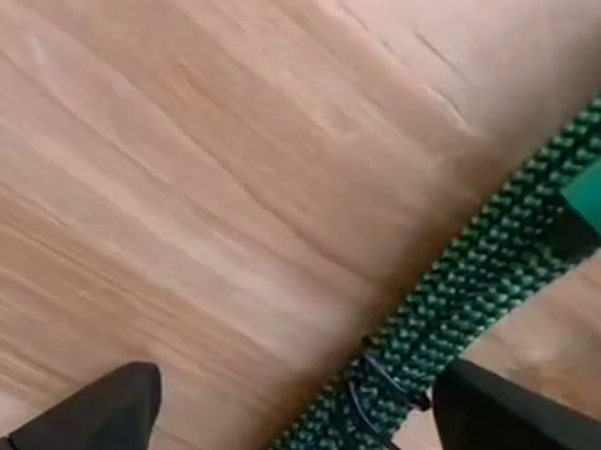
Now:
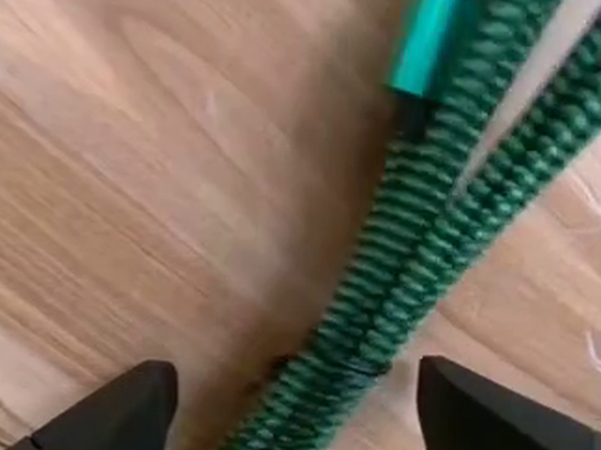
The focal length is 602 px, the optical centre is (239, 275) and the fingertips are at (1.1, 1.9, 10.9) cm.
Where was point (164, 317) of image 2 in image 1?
[30, 286]
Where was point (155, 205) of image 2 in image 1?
out of view
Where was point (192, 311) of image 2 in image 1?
[58, 276]
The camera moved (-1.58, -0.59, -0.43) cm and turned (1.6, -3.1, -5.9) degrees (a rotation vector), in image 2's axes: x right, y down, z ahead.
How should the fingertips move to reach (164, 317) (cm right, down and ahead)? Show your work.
In image 1: (30, 286)
Lens distortion: small
Corrected for the turn = (30, 286) rotated by (-1.6, 3.1, 5.9) degrees = (65, 283)
Parallax in x = 65 - 164 = -99 px
Pixels from centre = 65 - 239 = -174 px
Depth = (focal length · move right - pixels from centre · move ahead) / parallax = (602 · (-1.58) - (-174) · (-0.43)) / (-99) = (-951.16 - 74.82) / (-99) = -1025.98 / (-99) = 10.4 cm
Right of the camera = (x - centre x) · depth / focal length = (164 - 239) · 10.4 / 602 = -1.3 cm
Down from the camera = (y - centre y) · depth / focal length = (317 - 275) · 10.4 / 602 = 0.7 cm
Offset = (right, down, depth) - fingertips = (-1.3, 0.7, 10.4) - (1.1, 1.9, 10.9) = (-2.4, -1.2, -0.5) cm
Between the fingers? maybe
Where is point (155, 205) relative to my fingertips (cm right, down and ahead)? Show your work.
In image 1: out of view, so can't triangulate
Depth by eye ≈ 9.2 cm
Right of the camera = (x - centre x) · depth / focal length = (155 - 239) · 9.2 / 602 = -1.3 cm
Down from the camera = (y - centre y) · depth / focal length = (205 - 275) · 9.2 / 602 = -1.1 cm
Offset = (right, down, depth) - fingertips = (-1.3, -1.1, 9.2) - (1.1, 1.9, 10.9) = (-2.4, -3.0, -1.7) cm
Between the fingers? no
